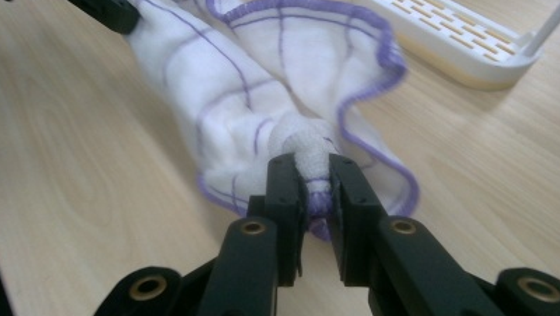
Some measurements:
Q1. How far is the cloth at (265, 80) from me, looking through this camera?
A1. 16.8 cm

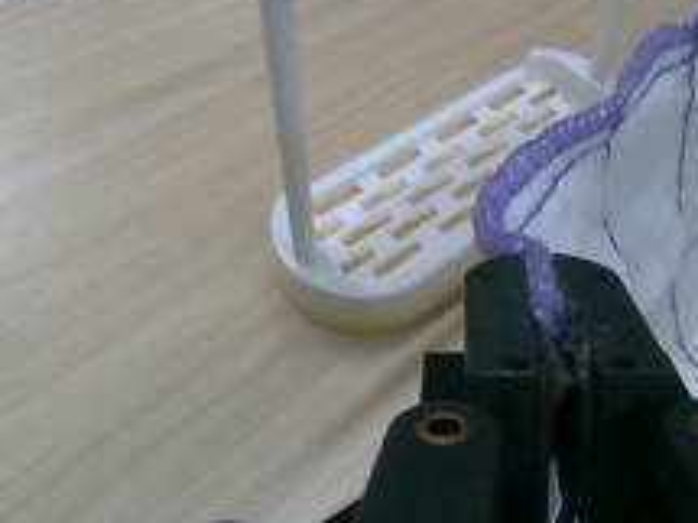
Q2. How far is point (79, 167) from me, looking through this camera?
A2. 30.7 cm

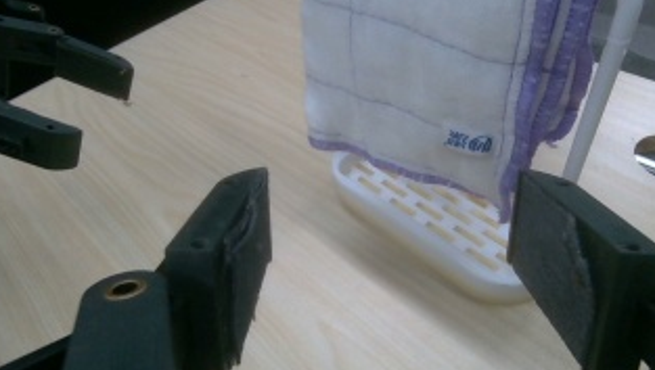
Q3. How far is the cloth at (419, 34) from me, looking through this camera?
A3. 19.2 cm

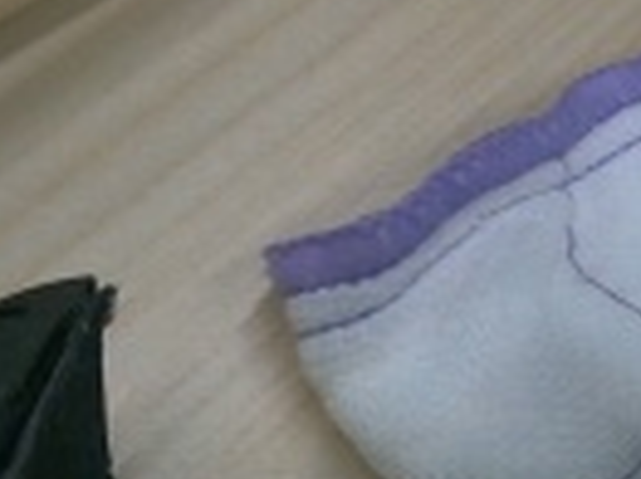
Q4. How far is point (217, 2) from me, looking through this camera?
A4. 15.1 cm

